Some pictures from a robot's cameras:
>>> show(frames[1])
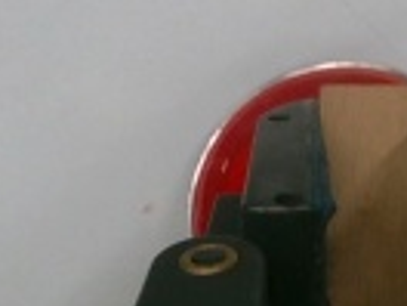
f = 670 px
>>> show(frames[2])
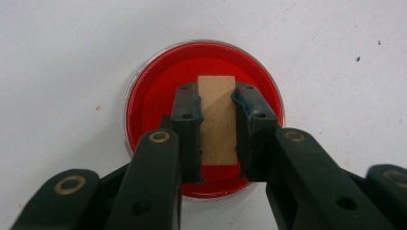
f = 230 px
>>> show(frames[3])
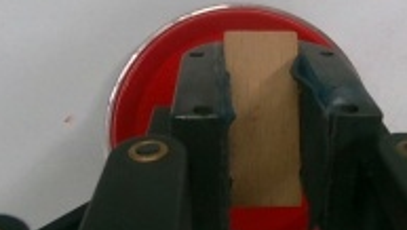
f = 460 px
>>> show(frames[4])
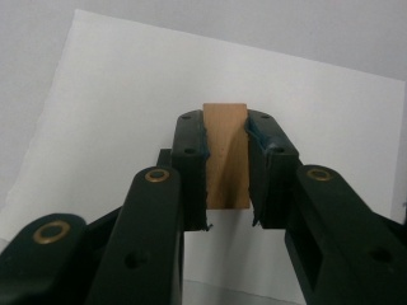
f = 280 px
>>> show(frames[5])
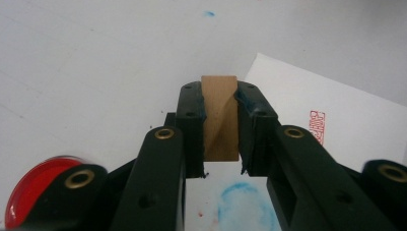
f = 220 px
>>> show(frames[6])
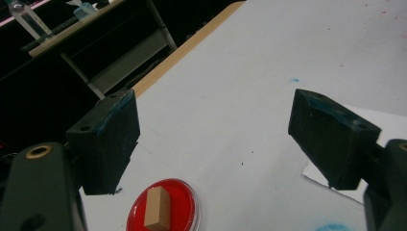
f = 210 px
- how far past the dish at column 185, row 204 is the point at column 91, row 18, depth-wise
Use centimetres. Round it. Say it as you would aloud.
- Eighty-six centimetres
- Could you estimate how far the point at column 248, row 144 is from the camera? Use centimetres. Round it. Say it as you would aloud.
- Twenty-four centimetres
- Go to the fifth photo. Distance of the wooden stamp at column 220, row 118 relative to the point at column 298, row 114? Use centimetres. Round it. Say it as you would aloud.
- Thirteen centimetres
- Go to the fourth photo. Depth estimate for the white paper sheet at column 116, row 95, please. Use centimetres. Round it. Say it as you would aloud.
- Twelve centimetres
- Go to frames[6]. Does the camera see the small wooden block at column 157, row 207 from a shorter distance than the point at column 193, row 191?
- Yes
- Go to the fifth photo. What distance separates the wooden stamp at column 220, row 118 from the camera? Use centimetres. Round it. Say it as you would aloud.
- Ten centimetres
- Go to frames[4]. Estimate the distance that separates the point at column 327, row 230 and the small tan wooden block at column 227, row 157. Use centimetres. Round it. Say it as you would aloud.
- Five centimetres
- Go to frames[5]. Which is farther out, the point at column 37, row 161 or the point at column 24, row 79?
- The point at column 24, row 79
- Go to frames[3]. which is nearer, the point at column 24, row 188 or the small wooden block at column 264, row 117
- The small wooden block at column 264, row 117
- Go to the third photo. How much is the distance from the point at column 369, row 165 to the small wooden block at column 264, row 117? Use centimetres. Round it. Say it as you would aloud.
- Three centimetres
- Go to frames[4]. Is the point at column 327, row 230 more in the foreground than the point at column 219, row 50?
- Yes
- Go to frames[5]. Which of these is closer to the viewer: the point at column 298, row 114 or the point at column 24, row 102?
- The point at column 298, row 114
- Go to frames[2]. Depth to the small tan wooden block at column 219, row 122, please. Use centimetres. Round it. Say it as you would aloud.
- Ten centimetres
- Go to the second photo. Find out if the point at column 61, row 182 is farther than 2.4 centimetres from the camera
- Yes
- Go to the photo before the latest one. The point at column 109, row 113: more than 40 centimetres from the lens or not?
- No
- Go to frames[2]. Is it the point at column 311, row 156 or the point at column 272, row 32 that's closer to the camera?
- The point at column 311, row 156
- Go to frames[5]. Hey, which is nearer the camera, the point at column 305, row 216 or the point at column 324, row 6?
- The point at column 305, row 216
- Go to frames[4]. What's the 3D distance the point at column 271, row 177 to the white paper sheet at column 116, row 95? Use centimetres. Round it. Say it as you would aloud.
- Seven centimetres
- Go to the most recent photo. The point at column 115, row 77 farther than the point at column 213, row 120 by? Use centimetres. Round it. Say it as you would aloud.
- One hundred thirty-three centimetres
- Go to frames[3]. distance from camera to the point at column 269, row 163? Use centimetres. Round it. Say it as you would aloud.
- Ten centimetres
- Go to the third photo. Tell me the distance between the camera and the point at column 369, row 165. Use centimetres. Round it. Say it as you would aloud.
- Eight centimetres
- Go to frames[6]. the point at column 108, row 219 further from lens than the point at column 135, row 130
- Yes
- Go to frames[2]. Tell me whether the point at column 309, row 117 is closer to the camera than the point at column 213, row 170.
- No
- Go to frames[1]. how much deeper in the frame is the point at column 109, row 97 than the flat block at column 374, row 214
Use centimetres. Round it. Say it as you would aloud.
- Eleven centimetres
